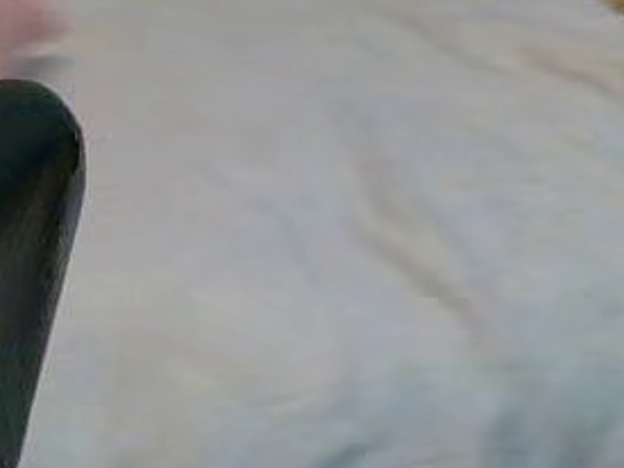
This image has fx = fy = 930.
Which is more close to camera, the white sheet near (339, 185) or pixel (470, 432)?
pixel (470, 432)
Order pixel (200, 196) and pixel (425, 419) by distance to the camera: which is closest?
pixel (425, 419)
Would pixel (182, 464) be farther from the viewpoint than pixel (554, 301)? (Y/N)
N
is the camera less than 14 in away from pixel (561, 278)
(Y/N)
N
